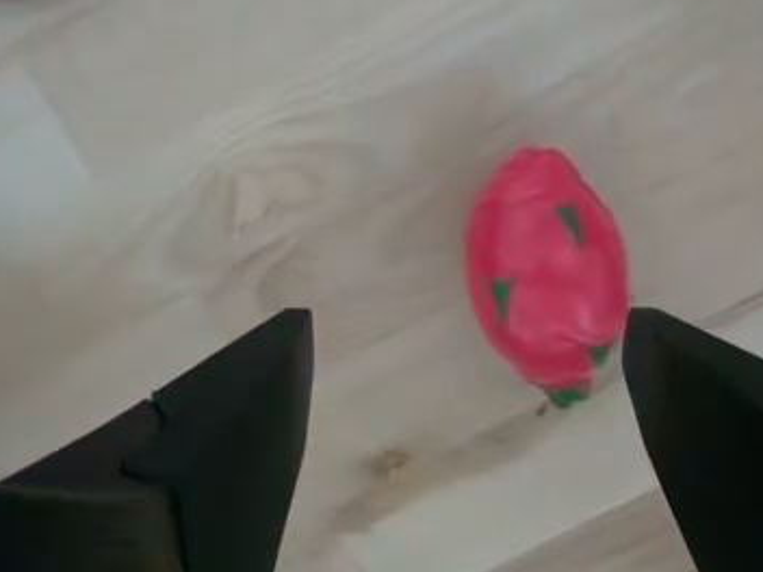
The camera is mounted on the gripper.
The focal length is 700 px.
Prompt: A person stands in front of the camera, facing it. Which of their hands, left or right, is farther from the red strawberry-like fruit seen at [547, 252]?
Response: right

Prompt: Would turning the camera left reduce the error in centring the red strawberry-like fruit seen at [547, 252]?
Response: no

